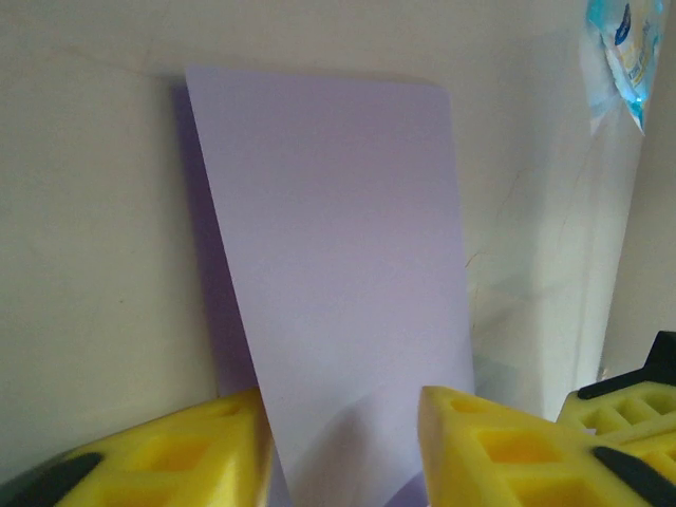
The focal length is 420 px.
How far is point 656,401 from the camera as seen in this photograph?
144mm

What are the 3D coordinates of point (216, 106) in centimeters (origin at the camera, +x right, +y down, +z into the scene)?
(-2.3, -2.7, 7.6)

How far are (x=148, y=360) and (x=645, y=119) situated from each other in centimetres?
61.0

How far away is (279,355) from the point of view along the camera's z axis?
3.68 inches

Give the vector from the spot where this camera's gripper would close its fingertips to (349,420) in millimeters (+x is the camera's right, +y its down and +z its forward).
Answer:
(1, 14, 26)

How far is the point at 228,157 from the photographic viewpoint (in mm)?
79

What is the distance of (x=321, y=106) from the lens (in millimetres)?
96

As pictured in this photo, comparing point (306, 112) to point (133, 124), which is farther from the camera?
point (306, 112)

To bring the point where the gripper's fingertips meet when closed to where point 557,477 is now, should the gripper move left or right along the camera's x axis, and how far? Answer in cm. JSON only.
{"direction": "right", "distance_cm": 2.9}

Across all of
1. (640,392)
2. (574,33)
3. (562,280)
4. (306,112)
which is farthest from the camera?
(562,280)

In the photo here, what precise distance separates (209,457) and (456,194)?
0.399 ft

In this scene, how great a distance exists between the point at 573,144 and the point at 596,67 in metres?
0.059

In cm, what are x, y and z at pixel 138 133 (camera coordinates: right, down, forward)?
(-3.3, -1.9, 6.7)

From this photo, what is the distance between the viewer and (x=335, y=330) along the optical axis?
0.110m

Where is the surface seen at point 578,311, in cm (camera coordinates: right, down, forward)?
(21.5, 5.2, 37.0)

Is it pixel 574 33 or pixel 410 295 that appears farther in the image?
pixel 574 33

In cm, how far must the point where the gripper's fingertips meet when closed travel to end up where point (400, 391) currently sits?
5.4

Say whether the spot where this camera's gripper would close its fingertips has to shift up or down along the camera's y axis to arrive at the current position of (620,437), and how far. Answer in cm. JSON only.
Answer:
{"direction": "down", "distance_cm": 2.4}

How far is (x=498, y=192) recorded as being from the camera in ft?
0.599

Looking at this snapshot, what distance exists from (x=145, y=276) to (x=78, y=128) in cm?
2.6

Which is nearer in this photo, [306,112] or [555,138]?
[306,112]

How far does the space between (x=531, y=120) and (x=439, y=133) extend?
0.090 metres

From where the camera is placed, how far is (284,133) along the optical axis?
3.51 inches

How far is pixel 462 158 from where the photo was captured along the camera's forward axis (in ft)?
0.499

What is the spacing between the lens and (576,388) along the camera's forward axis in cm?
43.8

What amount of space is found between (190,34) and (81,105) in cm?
2.2

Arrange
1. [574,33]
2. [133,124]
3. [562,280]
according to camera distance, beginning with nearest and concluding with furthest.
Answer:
[133,124] → [574,33] → [562,280]
